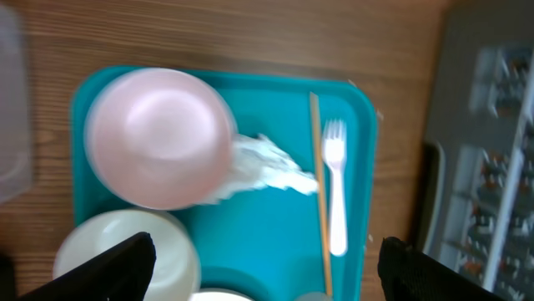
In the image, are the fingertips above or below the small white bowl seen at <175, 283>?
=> Above.
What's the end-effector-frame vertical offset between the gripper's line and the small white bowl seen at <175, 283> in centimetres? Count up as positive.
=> -17.6
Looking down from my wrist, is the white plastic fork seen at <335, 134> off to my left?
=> No.
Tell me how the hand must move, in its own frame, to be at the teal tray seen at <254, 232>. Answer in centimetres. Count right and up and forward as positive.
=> -1.4, -14.4, 16.3
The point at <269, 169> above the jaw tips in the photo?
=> Yes.
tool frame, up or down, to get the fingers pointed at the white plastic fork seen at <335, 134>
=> down
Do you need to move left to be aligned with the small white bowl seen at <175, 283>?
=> Yes.
